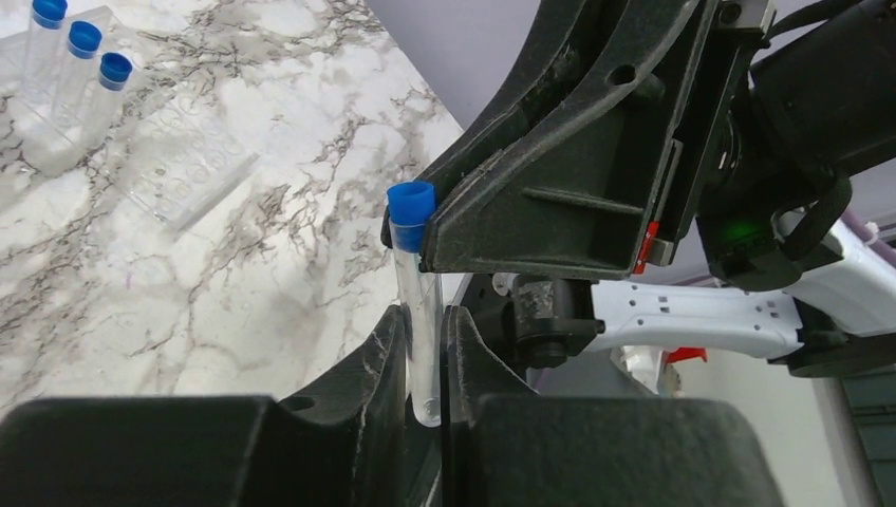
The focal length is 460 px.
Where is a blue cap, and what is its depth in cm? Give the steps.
Pixel: (412, 195)
Edges: (409, 181), (417, 252)
Size in the image = √((417 - 409)² + (252 - 181)²) = 71 px
Real size ≈ 1.9 cm
Depth = focal length × real size / size in the image = 460 × 1.9 / 71 = 12.3 cm
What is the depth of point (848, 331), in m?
0.379
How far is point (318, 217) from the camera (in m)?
0.416
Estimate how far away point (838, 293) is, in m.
0.330
